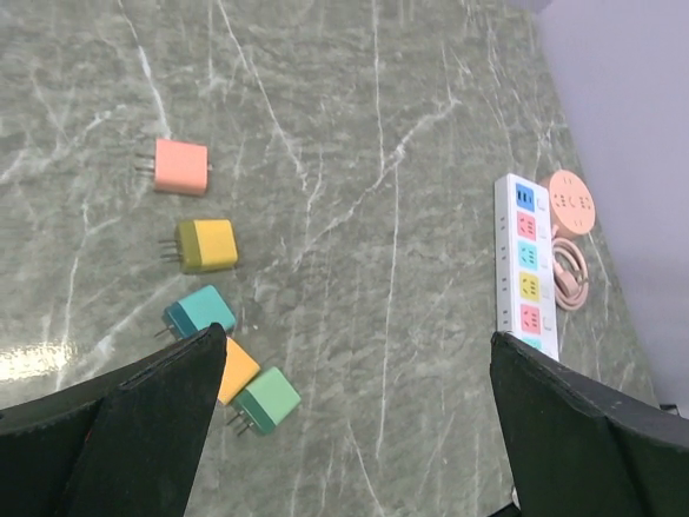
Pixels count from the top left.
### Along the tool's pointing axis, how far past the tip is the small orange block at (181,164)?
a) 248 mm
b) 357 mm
a

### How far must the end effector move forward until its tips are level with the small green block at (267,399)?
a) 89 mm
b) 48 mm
a

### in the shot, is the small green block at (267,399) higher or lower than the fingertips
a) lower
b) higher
a

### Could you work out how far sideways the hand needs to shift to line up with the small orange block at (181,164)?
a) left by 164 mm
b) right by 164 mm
a

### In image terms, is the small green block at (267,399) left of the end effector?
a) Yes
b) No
a

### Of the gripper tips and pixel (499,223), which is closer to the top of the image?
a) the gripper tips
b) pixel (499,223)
b

